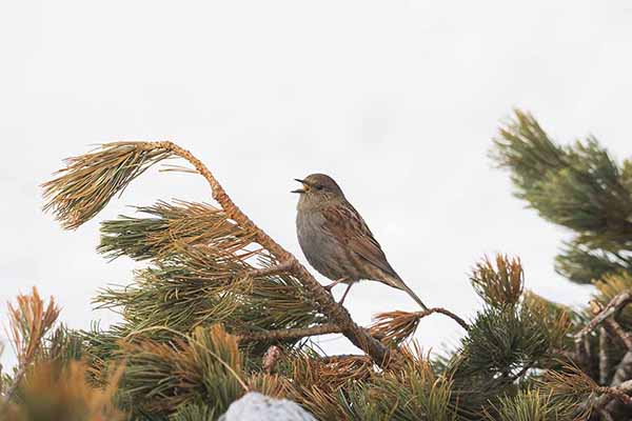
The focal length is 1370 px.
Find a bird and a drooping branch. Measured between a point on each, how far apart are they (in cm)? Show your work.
Bird: pixel (340, 238), depth ≈ 115.6 cm
Drooping branch: pixel (132, 163), depth ≈ 89.9 cm
Gap in the image plane ≈ 15.2 cm
Depth gap = 115.6 - 89.9 = 25.7 cm
Straight-line distance = √(gap in the image plane² + depth gap²) = √(15.2² + 25.7²) = 29.9 cm
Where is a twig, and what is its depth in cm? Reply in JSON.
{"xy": [291, 261], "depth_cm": 87.2}
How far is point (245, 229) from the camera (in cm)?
88.0
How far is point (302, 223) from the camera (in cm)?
119.0
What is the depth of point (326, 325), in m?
0.910
